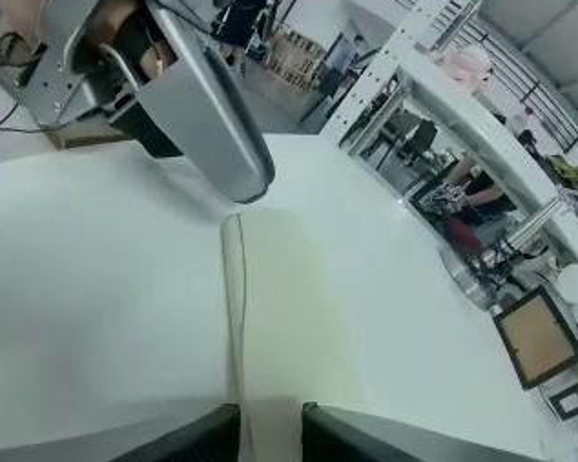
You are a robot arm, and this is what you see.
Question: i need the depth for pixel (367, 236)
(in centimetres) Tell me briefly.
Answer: The camera sees pixel (367, 236) at a depth of 33.9 cm.

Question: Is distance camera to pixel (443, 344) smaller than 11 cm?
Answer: nope

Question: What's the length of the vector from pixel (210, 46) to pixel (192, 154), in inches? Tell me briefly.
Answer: From pixel (210, 46) to pixel (192, 154) it is 3.4 in.

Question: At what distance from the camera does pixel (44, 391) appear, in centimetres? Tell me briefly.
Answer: Along the camera's viewing axis, pixel (44, 391) is 6.7 cm out.

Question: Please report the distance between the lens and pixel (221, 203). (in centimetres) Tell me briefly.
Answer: Pixel (221, 203) sits 20.9 cm from the camera.

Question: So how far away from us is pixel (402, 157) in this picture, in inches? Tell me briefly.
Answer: Seen from the camera, pixel (402, 157) lies at a depth of 163.1 in.

